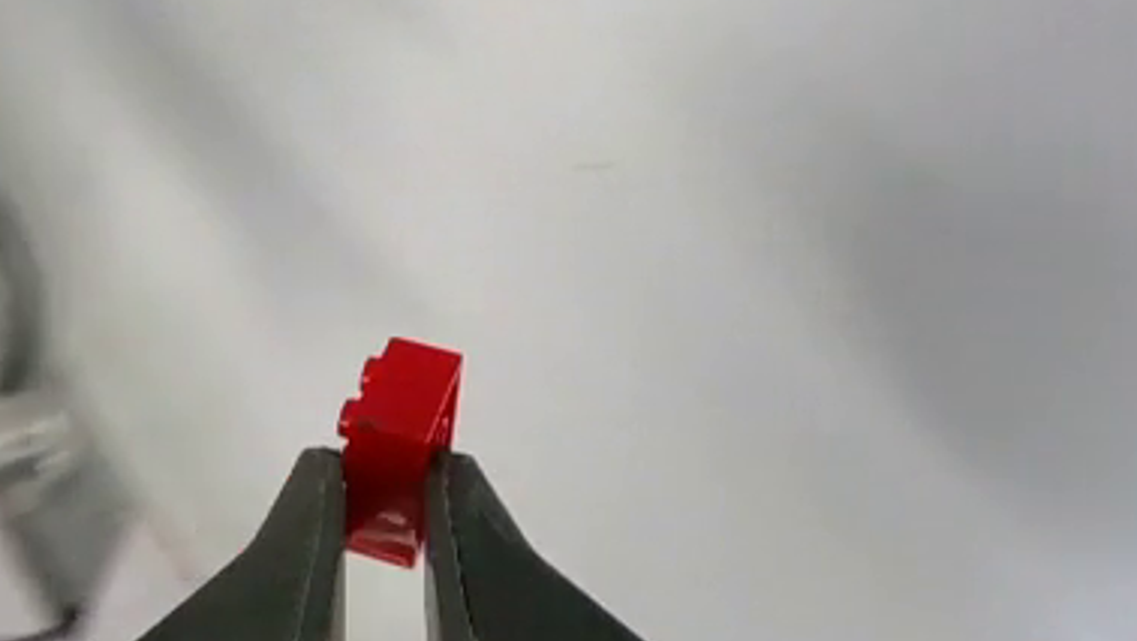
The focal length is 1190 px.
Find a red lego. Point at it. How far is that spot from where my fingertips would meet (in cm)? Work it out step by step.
Where the fingertips would meet: at (387, 476), depth ~ 14.9 cm
Red lego: at (401, 410), depth ~ 14.4 cm
Forward = object depth - fingertip depth = 14.4 - 14.9 = -0.5 cm
Right of the fingertips ~ 0.2 cm
Down from the fingertips ~ -0.9 cm
Straight-line distance = sqrt(forward**2 + right**2 + down**2) = sqrt((-0.5)**2 + 0.2**2 + (-0.9)**2) = 1.0 cm
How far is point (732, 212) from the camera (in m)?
0.319
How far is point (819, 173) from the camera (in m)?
0.301
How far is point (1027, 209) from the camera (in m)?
0.269
